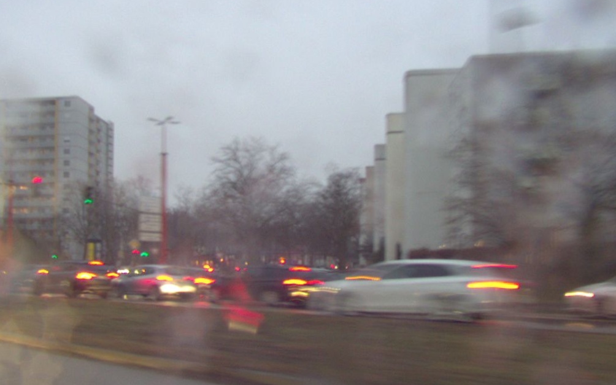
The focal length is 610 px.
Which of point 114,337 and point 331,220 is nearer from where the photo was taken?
point 114,337

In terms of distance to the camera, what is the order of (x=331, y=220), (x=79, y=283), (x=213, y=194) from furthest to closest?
(x=213, y=194)
(x=331, y=220)
(x=79, y=283)

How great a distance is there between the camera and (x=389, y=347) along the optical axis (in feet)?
34.1

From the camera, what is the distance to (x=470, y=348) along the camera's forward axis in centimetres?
1038

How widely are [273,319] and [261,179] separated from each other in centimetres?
5414

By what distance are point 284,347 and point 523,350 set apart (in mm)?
3757

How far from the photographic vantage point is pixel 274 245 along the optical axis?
208 feet

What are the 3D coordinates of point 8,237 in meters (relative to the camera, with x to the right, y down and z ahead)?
(-30.01, 4.22, 57.94)

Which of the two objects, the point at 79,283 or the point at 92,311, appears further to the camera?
the point at 79,283

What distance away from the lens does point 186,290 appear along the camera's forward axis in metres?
25.1

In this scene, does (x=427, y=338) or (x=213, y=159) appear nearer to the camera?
(x=427, y=338)

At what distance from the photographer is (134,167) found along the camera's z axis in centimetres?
4175

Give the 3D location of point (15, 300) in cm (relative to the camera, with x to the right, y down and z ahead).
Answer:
(-1084, 384, 2129)

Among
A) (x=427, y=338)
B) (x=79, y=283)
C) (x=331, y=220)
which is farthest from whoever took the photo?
(x=331, y=220)

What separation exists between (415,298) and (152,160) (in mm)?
31373

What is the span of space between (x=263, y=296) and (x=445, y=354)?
12.2 meters

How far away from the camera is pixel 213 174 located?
70.9 meters

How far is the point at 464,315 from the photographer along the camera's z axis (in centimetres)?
1404

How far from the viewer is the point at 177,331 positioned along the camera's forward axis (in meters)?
12.1

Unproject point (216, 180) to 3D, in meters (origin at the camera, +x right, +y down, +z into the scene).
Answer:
(-10.32, -1.39, 68.20)

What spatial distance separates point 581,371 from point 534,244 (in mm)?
31729

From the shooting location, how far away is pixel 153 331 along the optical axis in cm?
1214

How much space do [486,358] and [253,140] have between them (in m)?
60.6
